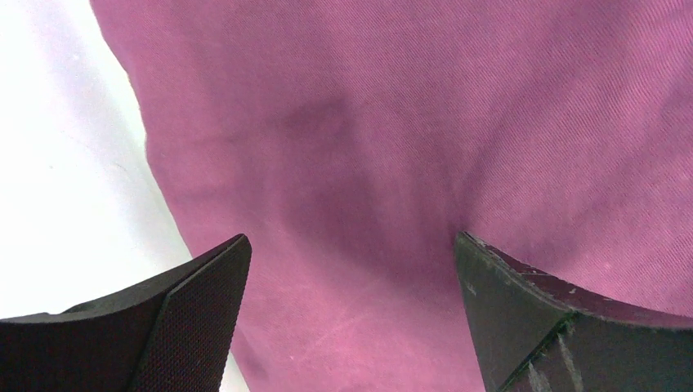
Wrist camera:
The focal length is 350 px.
How far back from the lens is the cloth seen at (371, 126)?
=> 143 mm.
how far is the cloth seen at (371, 126) off the gripper centerline, left or right?
=> Right: 8 mm.
